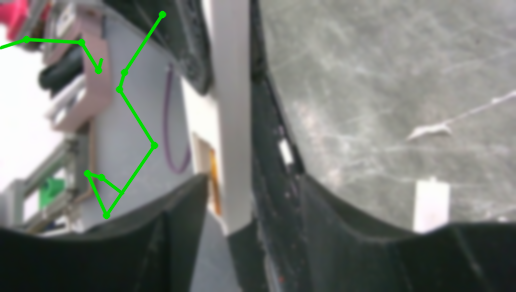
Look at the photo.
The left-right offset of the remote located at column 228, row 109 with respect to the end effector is 0.010 m left.
